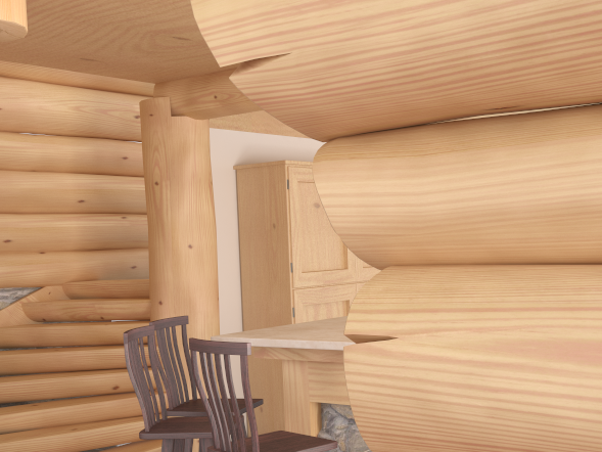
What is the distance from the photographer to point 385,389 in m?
1.91

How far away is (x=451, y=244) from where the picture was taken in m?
1.98

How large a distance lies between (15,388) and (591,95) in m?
6.00

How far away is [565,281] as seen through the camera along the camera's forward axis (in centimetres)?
174

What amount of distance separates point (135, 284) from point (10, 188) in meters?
1.29

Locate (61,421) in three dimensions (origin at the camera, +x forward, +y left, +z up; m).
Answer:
(6.85, 1.78, -1.46)

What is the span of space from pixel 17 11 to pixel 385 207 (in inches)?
94.2

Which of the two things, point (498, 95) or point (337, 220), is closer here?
point (498, 95)

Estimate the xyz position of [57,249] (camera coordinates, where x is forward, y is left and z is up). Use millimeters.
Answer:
(8077, 2116, -204)

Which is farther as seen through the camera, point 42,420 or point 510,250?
point 42,420

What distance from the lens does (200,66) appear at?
6.83 meters

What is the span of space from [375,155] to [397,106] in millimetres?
148

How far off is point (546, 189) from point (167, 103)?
5.79 metres

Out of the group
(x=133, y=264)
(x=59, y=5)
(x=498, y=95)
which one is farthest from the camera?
(x=133, y=264)

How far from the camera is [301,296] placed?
25.3 ft

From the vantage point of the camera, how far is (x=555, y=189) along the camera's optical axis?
178cm

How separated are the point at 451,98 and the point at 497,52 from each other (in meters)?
0.18

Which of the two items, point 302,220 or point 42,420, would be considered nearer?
point 42,420

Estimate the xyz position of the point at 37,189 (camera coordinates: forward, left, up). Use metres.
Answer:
(7.90, 2.23, 0.30)

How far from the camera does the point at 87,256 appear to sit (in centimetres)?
826

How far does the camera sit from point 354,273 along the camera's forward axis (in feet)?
27.2

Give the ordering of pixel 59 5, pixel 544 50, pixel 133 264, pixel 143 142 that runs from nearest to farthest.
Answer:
pixel 544 50, pixel 59 5, pixel 143 142, pixel 133 264

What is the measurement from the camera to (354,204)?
210 cm
